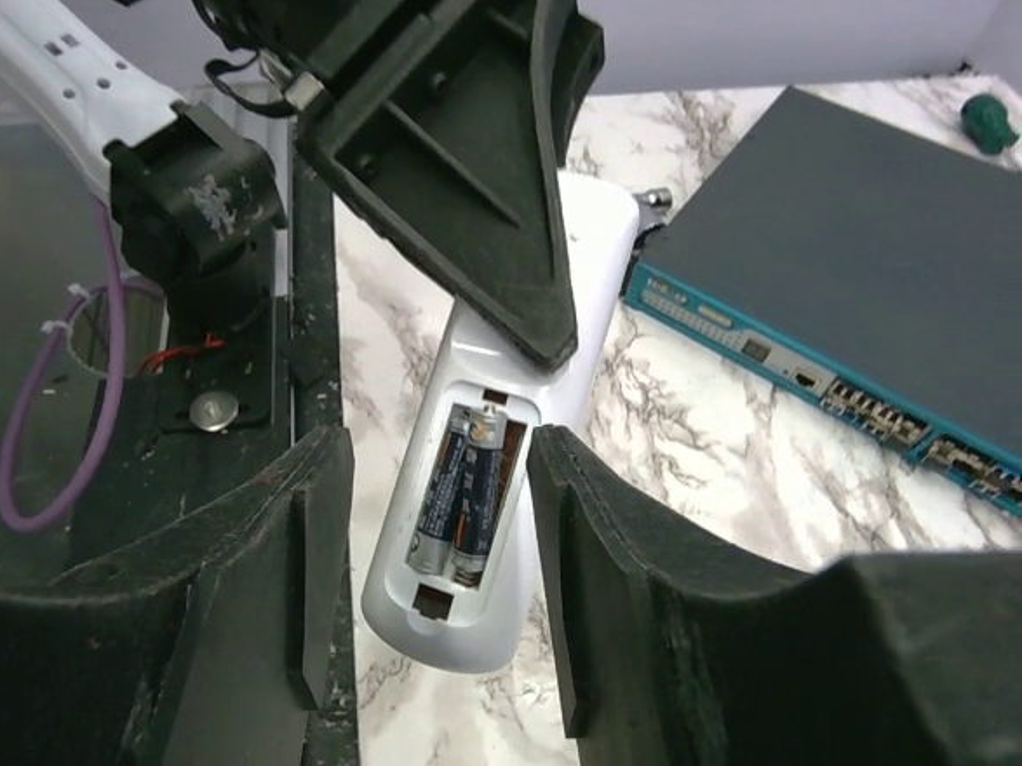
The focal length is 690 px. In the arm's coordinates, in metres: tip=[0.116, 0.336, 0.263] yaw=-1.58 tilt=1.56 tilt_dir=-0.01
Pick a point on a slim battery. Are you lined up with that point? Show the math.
Slim battery: at (432, 540)
Going straight down, the gripper lands at: (438, 519)
Gap right in the image: about -0.001 m
Gap up in the image: about -0.004 m
Image right, in the arm's axes = (cos(yaw), sin(yaw)) = (cos(-1.58), sin(-1.58)) = (-0.009, -1.000)
Image up, in the arm's axes = (-sin(yaw), cos(yaw)) = (1.000, -0.009)
Move = gap right * image right + gap up * image up = -0.001 * (-0.009, -1.000) + (-0.004) * (1.000, -0.009) = (-0.004, 0.001) m
Goal = tip + move = (0.116, 0.336) + (-0.004, 0.001) = (0.112, 0.337) m
Length of the move = sqrt((-0.004)^2 + 0.001^2) = 0.004 m
Lined up (within 0.02 m)? 0.004 < 0.02, so yes
